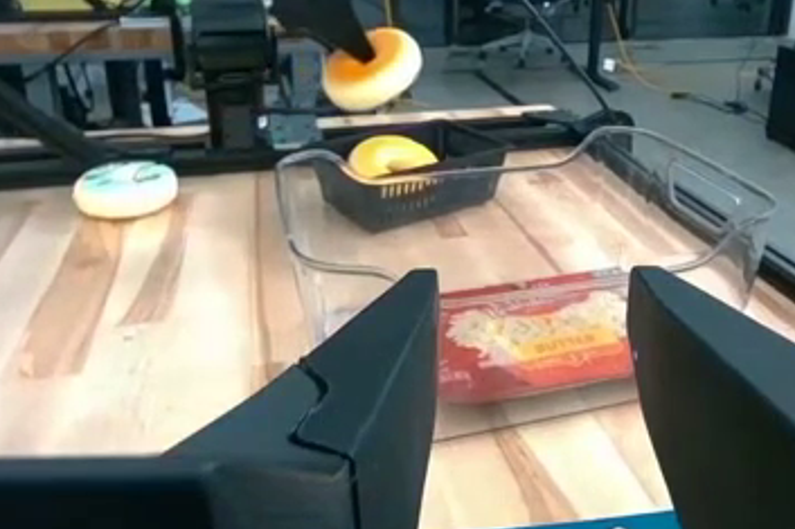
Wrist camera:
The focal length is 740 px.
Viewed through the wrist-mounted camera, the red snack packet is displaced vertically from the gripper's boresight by seventeen centimetres down.
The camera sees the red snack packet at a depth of forty-one centimetres.
